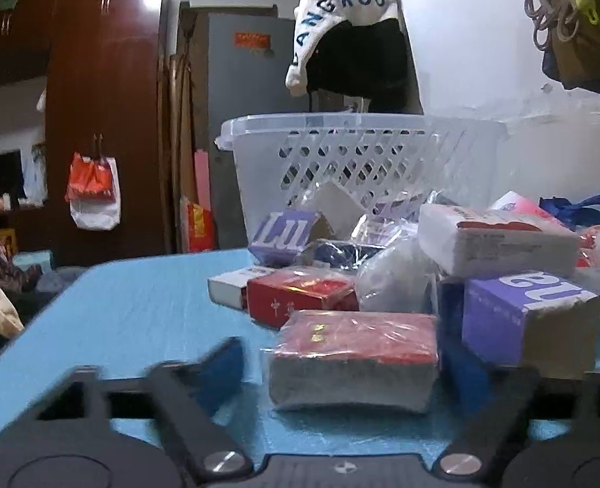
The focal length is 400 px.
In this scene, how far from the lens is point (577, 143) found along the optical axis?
2.489ft

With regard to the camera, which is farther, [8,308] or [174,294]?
[8,308]

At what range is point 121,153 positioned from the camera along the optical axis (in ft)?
7.488

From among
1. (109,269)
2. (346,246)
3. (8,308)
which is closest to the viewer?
(346,246)

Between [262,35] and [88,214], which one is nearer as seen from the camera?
[88,214]

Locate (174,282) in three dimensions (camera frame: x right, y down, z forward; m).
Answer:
(-0.108, 0.032, 0.331)

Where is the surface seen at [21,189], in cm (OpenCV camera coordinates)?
(-201.4, -39.2, 234.4)

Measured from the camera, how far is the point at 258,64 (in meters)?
2.703

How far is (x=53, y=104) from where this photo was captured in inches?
82.98

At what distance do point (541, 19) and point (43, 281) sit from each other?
5.538 ft

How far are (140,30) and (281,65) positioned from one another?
1.071 metres

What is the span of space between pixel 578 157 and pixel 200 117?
2.506 metres

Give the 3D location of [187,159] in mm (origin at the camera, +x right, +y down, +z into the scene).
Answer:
(-800, -595, 2711)

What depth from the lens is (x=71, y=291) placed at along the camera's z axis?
314mm

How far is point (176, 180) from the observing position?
2658 millimetres

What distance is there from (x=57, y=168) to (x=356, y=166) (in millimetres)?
2495

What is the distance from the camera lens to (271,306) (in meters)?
0.213

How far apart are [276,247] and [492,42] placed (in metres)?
1.102

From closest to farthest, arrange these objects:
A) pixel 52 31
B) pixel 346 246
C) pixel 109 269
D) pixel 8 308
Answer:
pixel 346 246 < pixel 109 269 < pixel 8 308 < pixel 52 31

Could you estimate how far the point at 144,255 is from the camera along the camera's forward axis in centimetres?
240.8

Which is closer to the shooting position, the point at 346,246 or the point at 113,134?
the point at 346,246

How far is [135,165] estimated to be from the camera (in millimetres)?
2317

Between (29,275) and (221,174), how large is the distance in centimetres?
169.2
